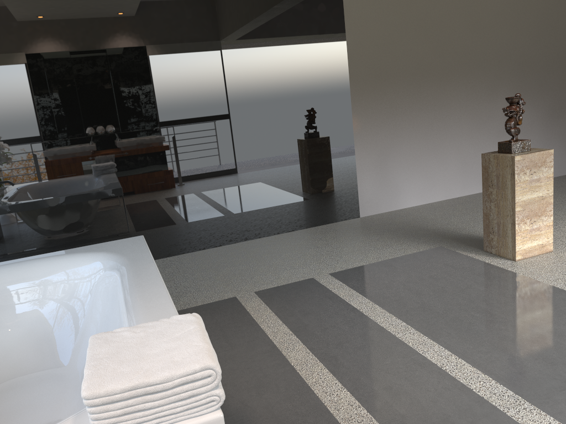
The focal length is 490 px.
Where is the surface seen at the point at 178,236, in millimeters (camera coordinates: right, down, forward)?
(-890, 247, 4188)

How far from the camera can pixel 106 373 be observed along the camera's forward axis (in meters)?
1.11

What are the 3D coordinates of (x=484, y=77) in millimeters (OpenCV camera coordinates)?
(2084, -1347, 5070)

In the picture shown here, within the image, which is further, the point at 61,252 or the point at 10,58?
the point at 10,58

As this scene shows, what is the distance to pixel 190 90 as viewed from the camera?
4.03 meters

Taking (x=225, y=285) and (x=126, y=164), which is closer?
(x=225, y=285)

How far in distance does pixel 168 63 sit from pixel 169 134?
567 millimetres

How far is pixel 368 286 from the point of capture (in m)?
3.07

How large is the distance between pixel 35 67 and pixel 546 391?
3744mm

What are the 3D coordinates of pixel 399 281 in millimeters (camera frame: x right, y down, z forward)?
(735, 473, 3096)

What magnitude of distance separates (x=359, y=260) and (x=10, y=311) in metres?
2.23

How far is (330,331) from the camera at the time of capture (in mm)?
2544

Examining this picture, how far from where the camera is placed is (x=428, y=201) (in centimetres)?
506

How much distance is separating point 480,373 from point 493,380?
63 mm

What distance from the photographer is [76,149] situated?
12.5 feet

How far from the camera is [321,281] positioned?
3242 millimetres

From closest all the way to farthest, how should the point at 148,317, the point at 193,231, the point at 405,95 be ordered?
the point at 148,317, the point at 193,231, the point at 405,95

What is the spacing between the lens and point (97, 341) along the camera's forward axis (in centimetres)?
127

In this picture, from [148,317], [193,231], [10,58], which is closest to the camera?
[148,317]

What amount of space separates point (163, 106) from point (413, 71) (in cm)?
242

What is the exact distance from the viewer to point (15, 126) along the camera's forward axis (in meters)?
3.62

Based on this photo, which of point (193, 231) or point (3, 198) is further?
point (193, 231)

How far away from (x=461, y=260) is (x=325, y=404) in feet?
5.89
